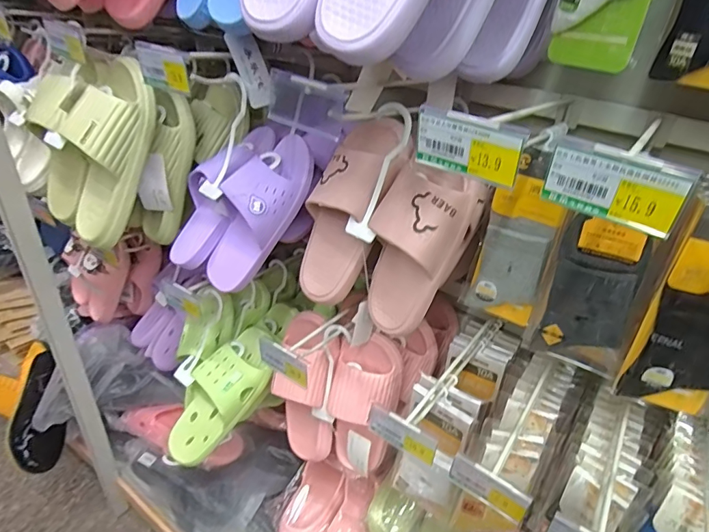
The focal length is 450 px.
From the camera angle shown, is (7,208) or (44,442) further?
(44,442)

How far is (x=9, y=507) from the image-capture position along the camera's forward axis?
1128 mm

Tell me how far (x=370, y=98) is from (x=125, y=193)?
1.218 ft

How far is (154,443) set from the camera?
3.085ft

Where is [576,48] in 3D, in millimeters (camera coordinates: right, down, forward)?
(222, -218, 431)

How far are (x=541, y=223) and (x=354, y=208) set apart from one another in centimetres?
23.5

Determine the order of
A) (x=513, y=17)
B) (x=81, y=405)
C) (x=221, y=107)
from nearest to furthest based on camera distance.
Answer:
1. (x=513, y=17)
2. (x=221, y=107)
3. (x=81, y=405)

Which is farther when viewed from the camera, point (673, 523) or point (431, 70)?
point (673, 523)

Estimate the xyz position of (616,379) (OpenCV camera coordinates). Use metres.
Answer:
(0.303, 0.132, 0.494)

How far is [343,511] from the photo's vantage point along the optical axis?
2.752ft

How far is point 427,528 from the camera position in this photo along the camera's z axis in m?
0.809

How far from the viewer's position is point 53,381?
2.978 ft

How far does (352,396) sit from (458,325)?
248mm

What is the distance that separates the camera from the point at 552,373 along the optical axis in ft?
2.127

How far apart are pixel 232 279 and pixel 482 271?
347 mm

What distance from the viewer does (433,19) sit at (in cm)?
38.0

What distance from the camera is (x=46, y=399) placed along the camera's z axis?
0.935 metres

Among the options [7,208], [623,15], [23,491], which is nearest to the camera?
[623,15]

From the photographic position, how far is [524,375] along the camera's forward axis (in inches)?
25.22

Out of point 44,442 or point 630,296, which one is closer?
point 630,296

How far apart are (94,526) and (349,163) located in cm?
105.4

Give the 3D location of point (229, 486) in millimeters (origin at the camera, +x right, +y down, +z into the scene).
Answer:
(-232, 415, 871)

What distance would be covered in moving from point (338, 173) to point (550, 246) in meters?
0.279
